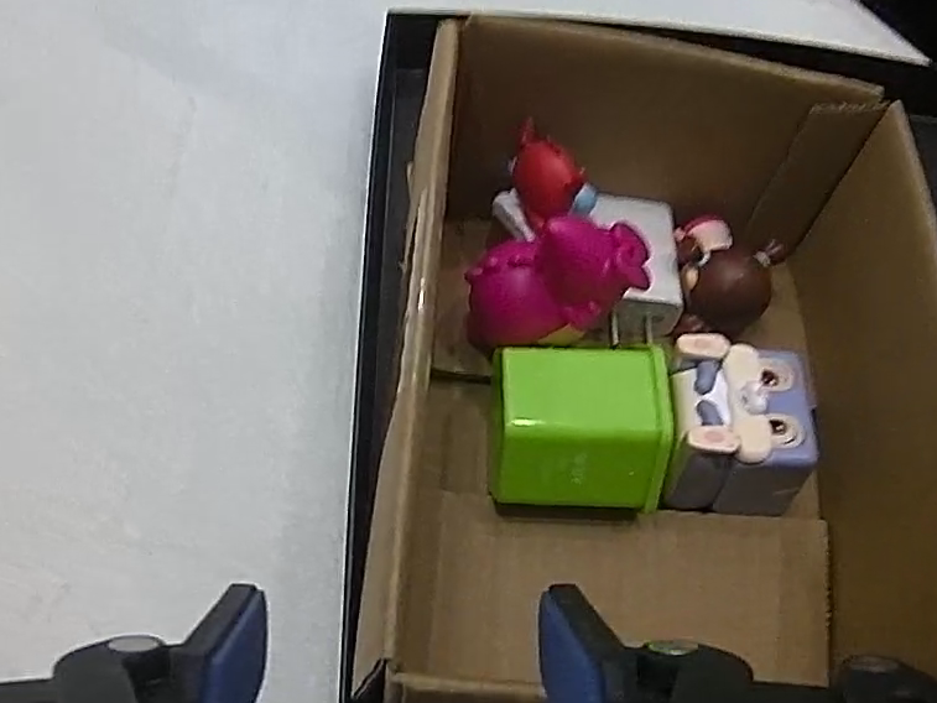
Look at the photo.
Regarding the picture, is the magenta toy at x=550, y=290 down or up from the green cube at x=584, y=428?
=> up
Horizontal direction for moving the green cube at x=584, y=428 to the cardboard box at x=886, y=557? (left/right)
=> right
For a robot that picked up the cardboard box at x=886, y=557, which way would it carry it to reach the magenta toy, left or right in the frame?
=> left
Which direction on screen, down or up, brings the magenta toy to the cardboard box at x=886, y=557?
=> down
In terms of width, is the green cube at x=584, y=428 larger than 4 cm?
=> yep
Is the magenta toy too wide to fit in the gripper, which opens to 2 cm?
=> yep
